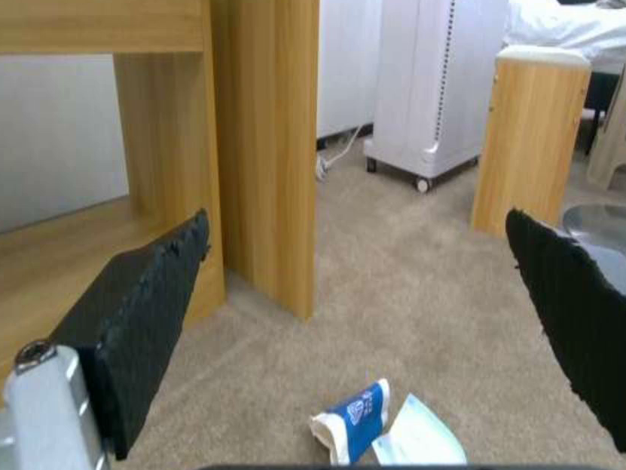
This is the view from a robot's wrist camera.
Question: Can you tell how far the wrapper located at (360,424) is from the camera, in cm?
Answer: 52.7cm

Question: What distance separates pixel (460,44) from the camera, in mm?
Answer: 1222mm

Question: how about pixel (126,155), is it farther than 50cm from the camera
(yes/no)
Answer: yes

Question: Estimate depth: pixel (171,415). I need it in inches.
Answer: 23.4in

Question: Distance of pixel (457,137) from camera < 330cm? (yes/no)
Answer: yes

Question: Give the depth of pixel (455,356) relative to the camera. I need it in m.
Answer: 0.691m

